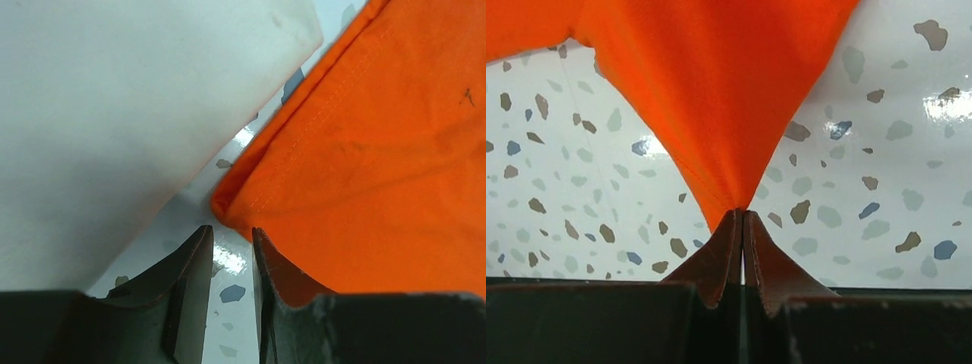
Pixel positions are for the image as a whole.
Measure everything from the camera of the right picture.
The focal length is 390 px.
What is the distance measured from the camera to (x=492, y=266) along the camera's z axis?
0.433m

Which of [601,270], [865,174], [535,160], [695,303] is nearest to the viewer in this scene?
[695,303]

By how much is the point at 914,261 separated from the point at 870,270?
0.030 metres

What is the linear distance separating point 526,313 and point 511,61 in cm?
33.8

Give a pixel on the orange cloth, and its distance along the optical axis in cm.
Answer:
(720, 28), 21.5 cm

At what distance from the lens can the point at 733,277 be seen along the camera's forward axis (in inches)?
3.35

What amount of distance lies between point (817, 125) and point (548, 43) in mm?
206

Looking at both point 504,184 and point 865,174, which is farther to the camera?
point 504,184

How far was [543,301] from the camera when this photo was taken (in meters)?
0.034

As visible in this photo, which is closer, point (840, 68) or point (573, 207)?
point (840, 68)

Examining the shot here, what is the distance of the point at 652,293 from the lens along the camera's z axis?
1.35 inches

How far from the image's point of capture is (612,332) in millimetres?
32

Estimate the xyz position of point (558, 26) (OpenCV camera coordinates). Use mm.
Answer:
(-124, -112, 282)

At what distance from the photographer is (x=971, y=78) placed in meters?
0.203

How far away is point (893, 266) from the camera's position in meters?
0.262

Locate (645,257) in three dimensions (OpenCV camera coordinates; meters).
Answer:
(-0.072, 0.066, 0.344)

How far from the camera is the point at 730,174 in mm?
155

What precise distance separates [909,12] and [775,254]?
17.3 cm
